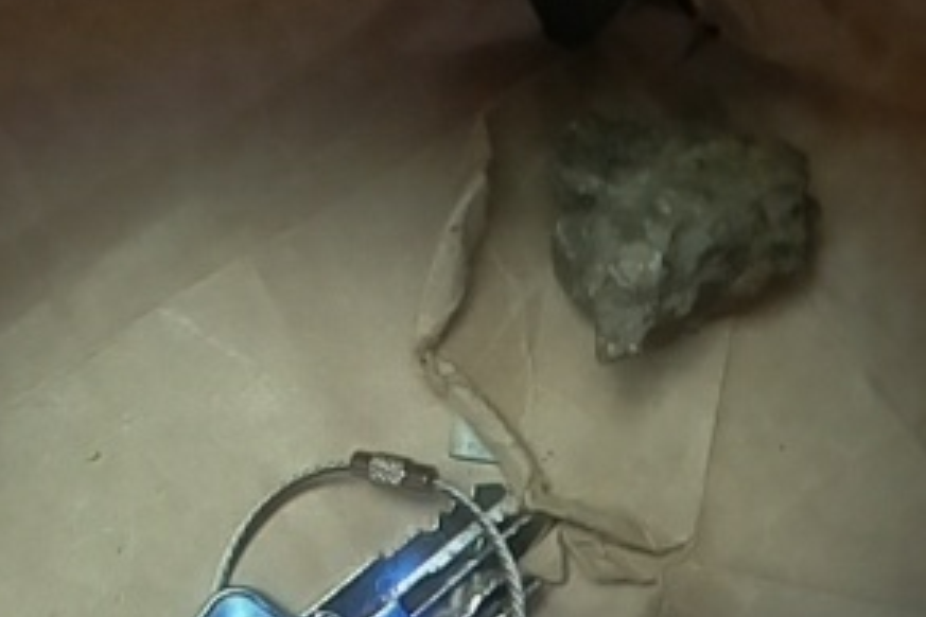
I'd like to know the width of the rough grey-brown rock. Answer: approx. 1.3 inches
